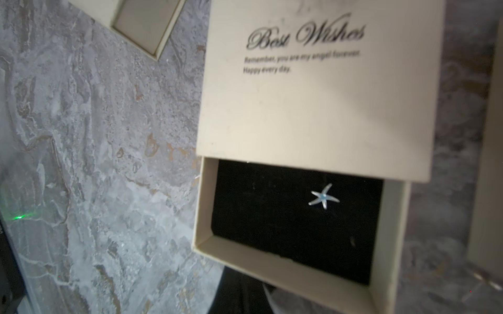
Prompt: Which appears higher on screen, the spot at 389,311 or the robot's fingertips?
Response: The robot's fingertips

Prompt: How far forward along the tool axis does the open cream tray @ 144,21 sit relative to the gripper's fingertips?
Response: 0.078 metres

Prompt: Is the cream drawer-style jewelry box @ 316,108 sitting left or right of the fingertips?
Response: Right

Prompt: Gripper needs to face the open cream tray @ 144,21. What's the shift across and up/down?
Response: 0.065 metres left and 0.110 metres up

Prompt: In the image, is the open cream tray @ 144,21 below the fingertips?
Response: No

